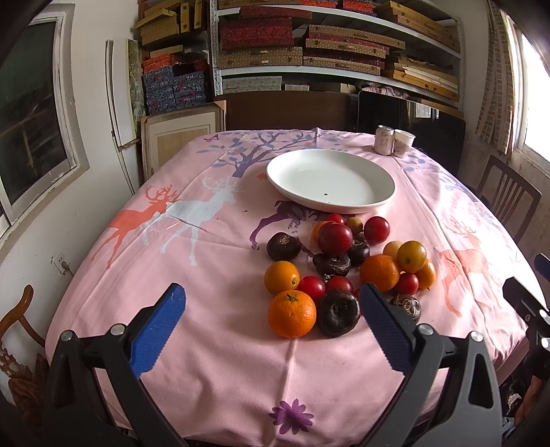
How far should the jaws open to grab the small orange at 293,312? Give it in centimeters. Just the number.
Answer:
4.3
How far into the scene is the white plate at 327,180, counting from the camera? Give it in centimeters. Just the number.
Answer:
42.0
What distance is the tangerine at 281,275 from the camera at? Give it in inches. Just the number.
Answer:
8.1
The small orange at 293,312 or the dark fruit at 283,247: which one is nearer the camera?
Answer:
small orange
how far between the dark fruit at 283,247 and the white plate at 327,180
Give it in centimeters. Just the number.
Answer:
22.6
